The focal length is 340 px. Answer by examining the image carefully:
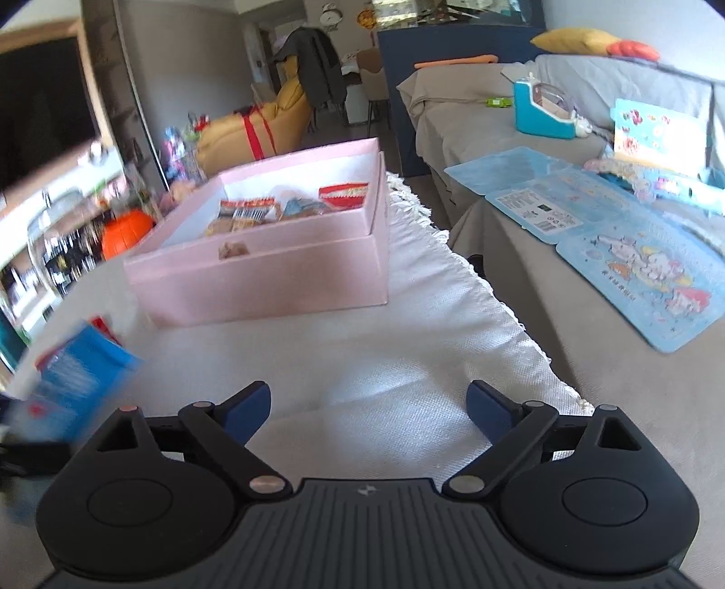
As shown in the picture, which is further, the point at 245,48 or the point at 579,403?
the point at 245,48

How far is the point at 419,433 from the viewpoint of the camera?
14.0cm

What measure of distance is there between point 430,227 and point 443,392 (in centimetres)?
16.5

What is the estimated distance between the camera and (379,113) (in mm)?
3211

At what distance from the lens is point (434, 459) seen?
12.9cm

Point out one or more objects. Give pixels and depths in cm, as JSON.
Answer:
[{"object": "teal toy", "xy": [541, 113], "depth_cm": 69.6}, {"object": "grey sofa", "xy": [566, 317], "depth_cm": 28.7}, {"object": "white tablecloth", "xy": [408, 354], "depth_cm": 17.8}]

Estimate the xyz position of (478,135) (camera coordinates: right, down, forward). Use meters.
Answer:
(0.310, -0.476, 0.822)

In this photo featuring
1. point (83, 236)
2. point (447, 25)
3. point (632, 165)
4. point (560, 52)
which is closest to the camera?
point (632, 165)

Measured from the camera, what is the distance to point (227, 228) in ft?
0.820

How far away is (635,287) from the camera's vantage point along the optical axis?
0.275 meters

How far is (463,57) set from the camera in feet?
4.441

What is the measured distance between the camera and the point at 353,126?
344.9 cm

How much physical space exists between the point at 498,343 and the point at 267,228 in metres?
0.143

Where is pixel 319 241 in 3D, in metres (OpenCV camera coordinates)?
(-0.027, -0.037, 0.190)

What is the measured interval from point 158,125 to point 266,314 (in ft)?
11.056

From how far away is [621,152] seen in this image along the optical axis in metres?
0.586

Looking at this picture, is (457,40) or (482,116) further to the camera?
(457,40)

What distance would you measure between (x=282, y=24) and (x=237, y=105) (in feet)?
6.451
